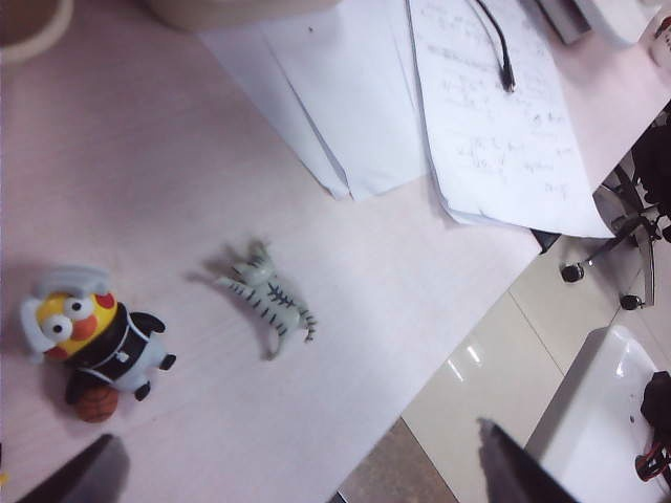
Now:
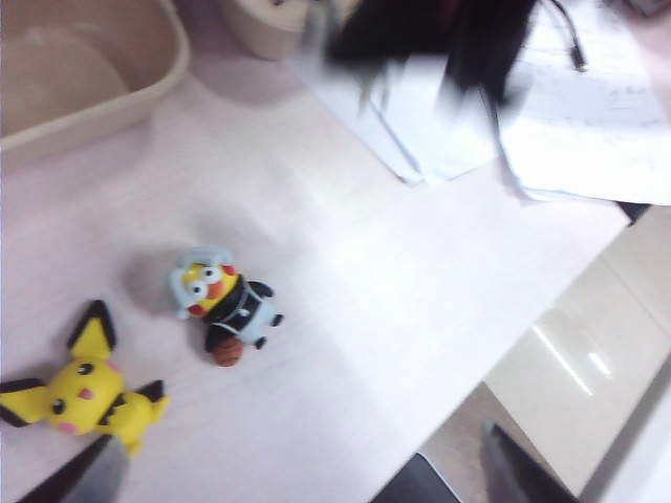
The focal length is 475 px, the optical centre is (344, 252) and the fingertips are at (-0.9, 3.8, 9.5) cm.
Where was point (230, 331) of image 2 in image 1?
[101, 379]
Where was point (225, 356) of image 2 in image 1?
[93, 412]
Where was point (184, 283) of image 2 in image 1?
[40, 319]
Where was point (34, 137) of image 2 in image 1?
out of view
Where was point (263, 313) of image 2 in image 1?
[149, 356]
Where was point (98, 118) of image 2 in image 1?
out of view
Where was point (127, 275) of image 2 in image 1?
out of view
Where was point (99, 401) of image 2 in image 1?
out of view
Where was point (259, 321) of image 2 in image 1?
[143, 365]
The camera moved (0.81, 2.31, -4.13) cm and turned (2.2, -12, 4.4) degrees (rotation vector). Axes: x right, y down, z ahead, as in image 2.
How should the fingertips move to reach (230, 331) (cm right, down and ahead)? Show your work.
In image 1: (101, 379)
Lens distortion: small
Corrected for the turn = (101, 379) rotated by (-2.2, 12, -4.4) degrees = (224, 402)
Parallax in y = 402 − 331 = 71 px
Pixels from centre = 402 − 252 = 150 px
Depth = (focal length × move down − pixels from centre × move ahead) / parallax = (475 × 2.31 − 150 × (-4.13)) / 71 = (1097.25 − (-619.5)) / 71 = 1716.75 / 71 = 24.2 cm
Right of the camera = (x − centre x) × depth / focal length = (230 − 344) × 24.2 / 475 = -5.8 cm
Down from the camera = (y − centre y) × depth / focal length = (331 − 252) × 24.2 / 475 = 4.0 cm
Offset = (right, down, depth) − fingertips = (-5.8, 4.0, 24.2) − (-0.9, 3.8, 9.5) = (-4.9, 0.2, 14.7) cm
Would the fingertips close on that exact spot? no
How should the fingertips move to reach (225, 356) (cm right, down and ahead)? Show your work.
In image 1: (93, 412)
Lens distortion: small
Corrected for the turn = (93, 412) rotated by (-2.2, 12, -4.4) degrees = (219, 433)
Parallax in y = 433 − 356 = 77 px
Pixels from centre = 433 − 252 = 181 px
Depth = (focal length × move down − pixels from centre × move ahead) / parallax = (475 × 2.31 − 181 × (-4.13)) / 77 = (1097.25 − (-747.53)) / 77 = 1844.78 / 77 = 24.0 cm
Right of the camera = (x − centre x) × depth / focal length = (225 − 344) × 24.0 / 475 = -6.0 cm
Down from the camera = (y − centre y) × depth / focal length = (356 − 252) × 24.0 / 475 = 5.3 cm
Offset = (right, down, depth) − fingertips = (-6.0, 5.3, 24.0) − (-0.9, 3.8, 9.5) = (-5.1, 1.5, 14.5) cm
Would the fingertips close on that exact spot? no
